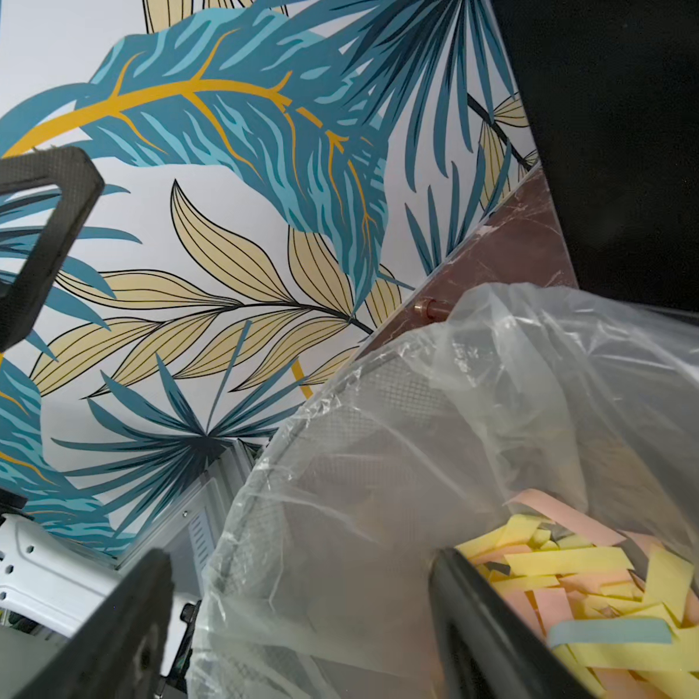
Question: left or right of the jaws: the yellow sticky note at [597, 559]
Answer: From what I can see, right.

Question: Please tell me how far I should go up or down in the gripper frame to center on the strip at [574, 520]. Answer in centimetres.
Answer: For the arm to point straight at the strip at [574, 520], its up/down shift in the tool frame is 12.0 cm down.

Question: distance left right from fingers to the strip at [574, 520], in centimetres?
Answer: 17.6 cm right, roughly.

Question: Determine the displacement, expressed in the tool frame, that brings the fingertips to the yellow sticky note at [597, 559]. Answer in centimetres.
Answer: Go 19.7 cm right, 14.8 cm down and 11.2 cm forward.

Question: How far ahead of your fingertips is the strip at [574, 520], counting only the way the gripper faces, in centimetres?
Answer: The strip at [574, 520] is 11.8 cm ahead.

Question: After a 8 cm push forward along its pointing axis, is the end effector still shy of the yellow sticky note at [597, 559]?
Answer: yes

